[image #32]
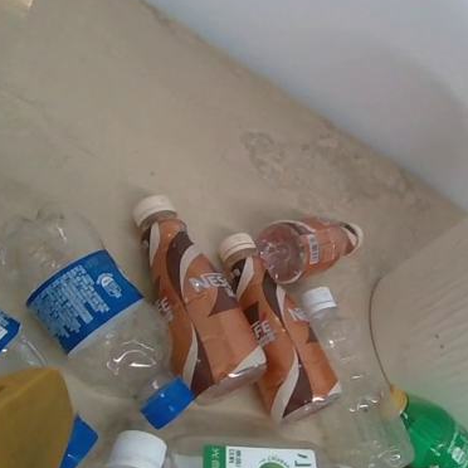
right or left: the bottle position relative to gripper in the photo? Right.
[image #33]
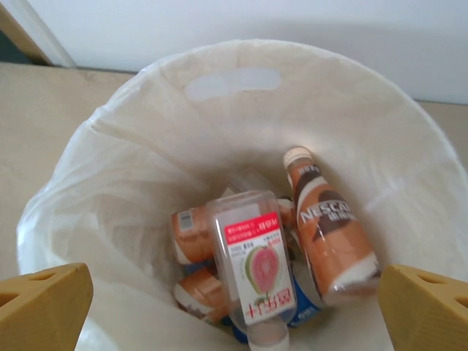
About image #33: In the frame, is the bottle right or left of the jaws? Right.
